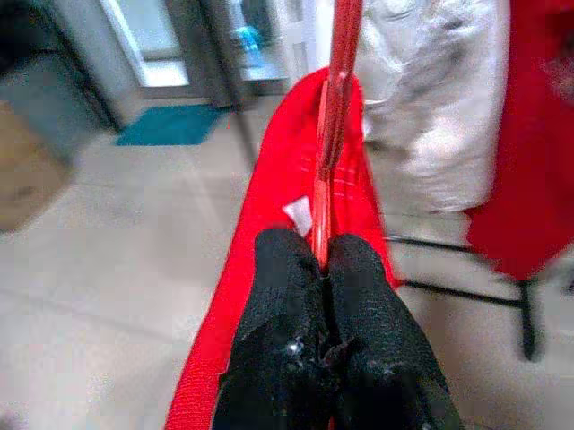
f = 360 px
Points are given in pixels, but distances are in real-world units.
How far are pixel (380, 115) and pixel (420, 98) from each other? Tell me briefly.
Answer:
roughly 6.0 cm
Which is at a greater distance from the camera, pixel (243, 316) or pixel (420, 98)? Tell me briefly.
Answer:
It would be pixel (420, 98).
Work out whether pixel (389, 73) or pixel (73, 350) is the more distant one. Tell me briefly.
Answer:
Pixel (73, 350) is farther.
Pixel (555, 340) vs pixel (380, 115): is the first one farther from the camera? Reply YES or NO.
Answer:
YES
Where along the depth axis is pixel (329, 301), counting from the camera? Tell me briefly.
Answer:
Around 7.5 cm.
